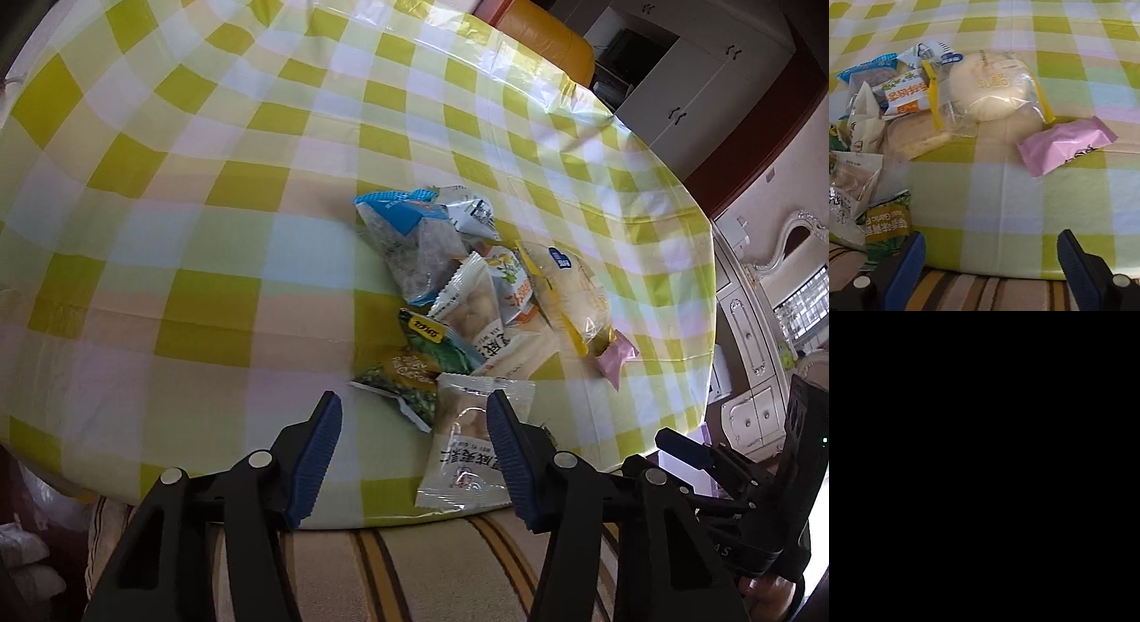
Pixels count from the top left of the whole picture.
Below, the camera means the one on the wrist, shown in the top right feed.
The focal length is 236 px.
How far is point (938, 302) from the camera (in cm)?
12.7
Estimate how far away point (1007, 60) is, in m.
0.186
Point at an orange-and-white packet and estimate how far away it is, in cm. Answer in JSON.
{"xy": [909, 96], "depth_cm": 19.4}
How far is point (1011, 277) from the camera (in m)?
0.156
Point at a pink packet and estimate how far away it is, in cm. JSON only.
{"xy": [1066, 150], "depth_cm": 17.6}
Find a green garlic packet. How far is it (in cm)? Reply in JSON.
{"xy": [886, 226], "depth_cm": 15.5}
